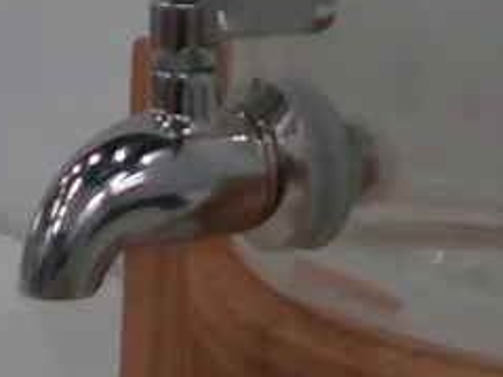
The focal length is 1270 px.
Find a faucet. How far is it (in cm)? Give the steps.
Position in the image: (270, 163)
Edge pixels: (151, 5), (201, 237)
Apparent size = √((201 - 151)² + (237 - 5)²) = 237 px
True size ≈ 4.3 cm
Distance = focal length · true size / apparent size = 1270 · 4.3 / 237 = 23.0 cm
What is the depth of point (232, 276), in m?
0.262
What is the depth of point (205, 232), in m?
0.232
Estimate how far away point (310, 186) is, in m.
0.233
